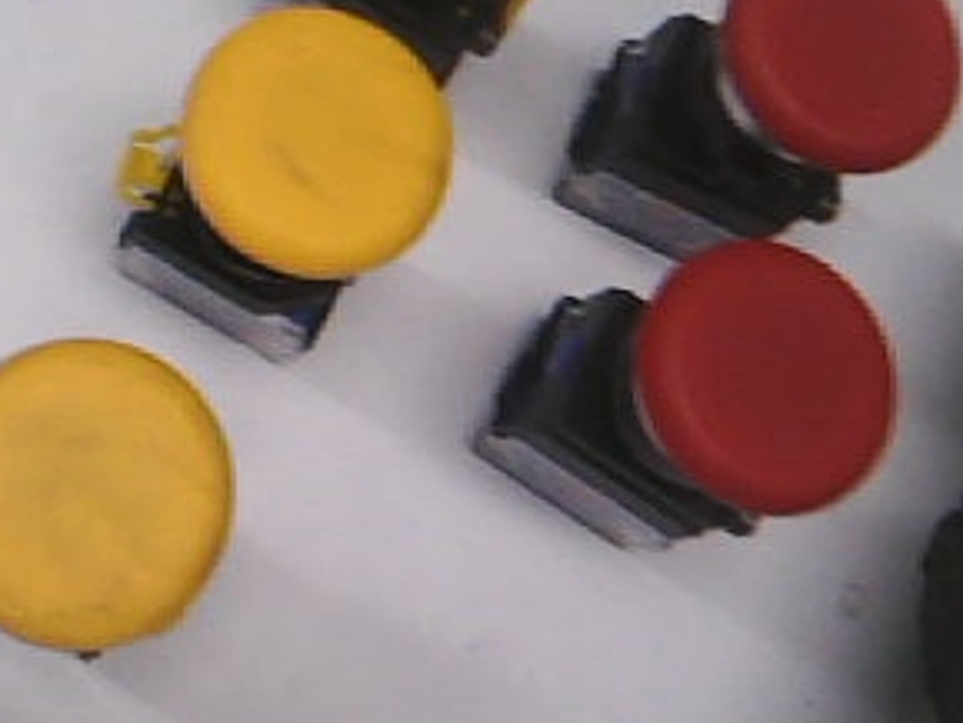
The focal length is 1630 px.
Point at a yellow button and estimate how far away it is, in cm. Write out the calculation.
Pixel: (84, 471)
Edge pixels: (11, 631), (148, 357)
Span in pixels = √((148 − 11)² + (631 − 357)²) = 306 px
Physical span ≈ 3.7 cm
Depth = focal length × physical span ÷ span in pixels = 1630 × 3.7 ÷ 306 = 19.7 cm
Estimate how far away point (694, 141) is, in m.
0.271
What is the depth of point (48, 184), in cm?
28.6
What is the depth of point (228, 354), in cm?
28.6
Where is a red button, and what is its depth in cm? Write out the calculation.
Pixel: (764, 368)
Edge pixels: (667, 279), (862, 474)
Span in pixels = √((862 − 667)² + (474 − 279)²) = 276 px
Physical span ≈ 3.8 cm
Depth = focal length × physical span ÷ span in pixels = 1630 × 3.8 ÷ 276 = 22.4 cm
